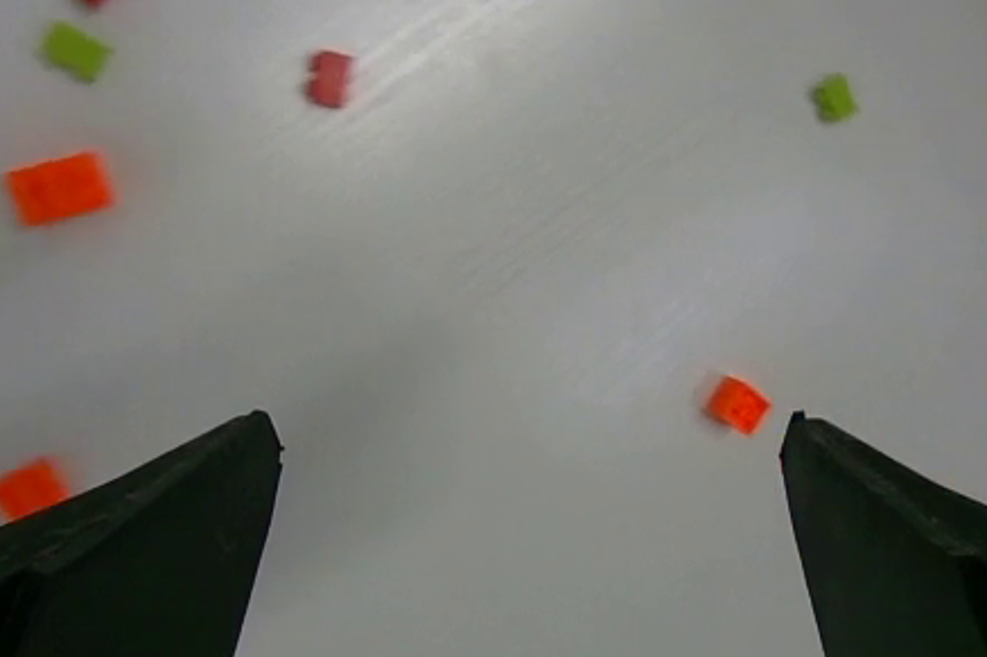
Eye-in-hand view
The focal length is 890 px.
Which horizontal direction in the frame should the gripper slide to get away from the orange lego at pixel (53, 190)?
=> right
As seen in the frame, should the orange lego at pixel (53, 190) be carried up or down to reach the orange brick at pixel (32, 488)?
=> down
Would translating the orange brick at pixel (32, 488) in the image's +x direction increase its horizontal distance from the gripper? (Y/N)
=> N
